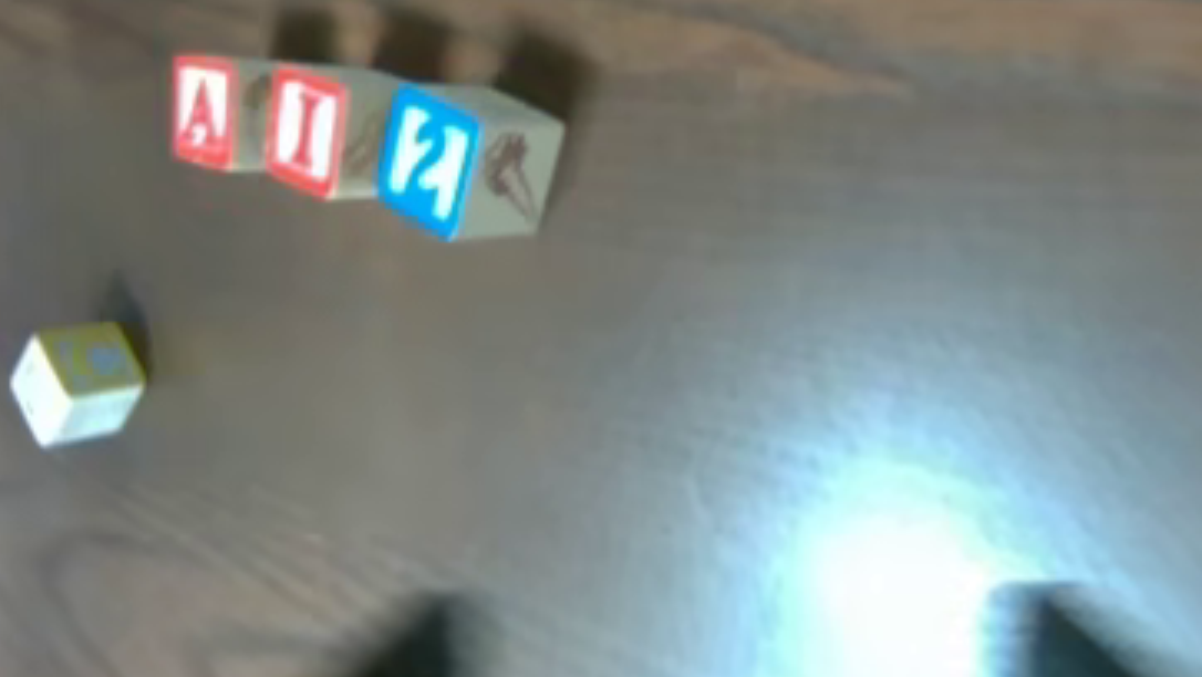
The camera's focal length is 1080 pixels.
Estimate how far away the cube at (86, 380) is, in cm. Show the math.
Real size: about 4.4 cm
Endpoints: (13, 395), (140, 370)
Size in pixels = sqrt((140 - 13)^2 + (395 - 370)^2) = 129 px
Depth = focal length * real size / size in pixels = 1080 * 4.4 / 129 = 36.8 cm
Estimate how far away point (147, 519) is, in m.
0.41
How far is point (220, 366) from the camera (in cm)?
36.7
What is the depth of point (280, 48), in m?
0.33
